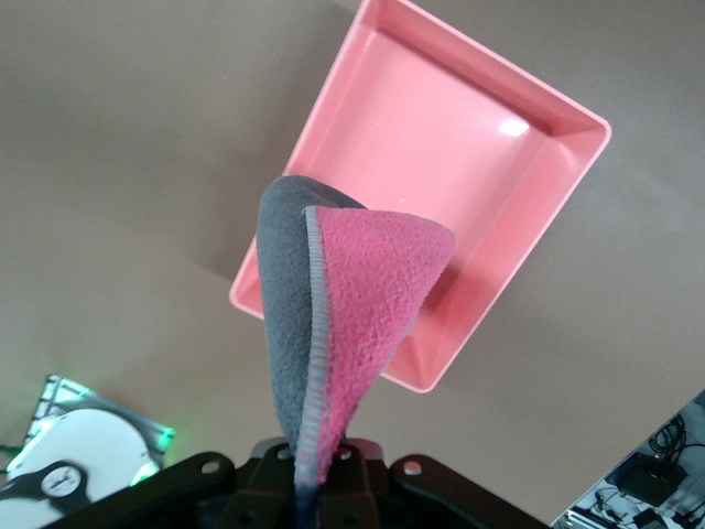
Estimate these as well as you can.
What's the depth to pixel [215, 316]? I need it in metres. Tell me briefly. It's 0.564 m away.
what is distance of the cloth located at [343, 320] to the camera
I need it in metres. Tell me briefly. The depth is 0.135 m.
Pixel [527, 378] is it farther from camera than pixel [370, 30]? Write 1 for yes and 0 for no. 1
What's the camera depth reading for the bin located at [463, 121]? I need it in metres. Tell me briefly. The depth is 0.463 m.
Work out how far pixel [164, 429] is from the camera's viewpoint. I need it in metres. Tell me briefly. 0.636 m or so.
How far from the cloth located at [343, 320] is the bin located at [463, 121]? I need it in metres. Tell me briefly. Straight line: 0.391 m.
How far off is pixel [261, 351] from pixel [370, 30]? I need it in metres. Tell me briefly. approx 0.411 m
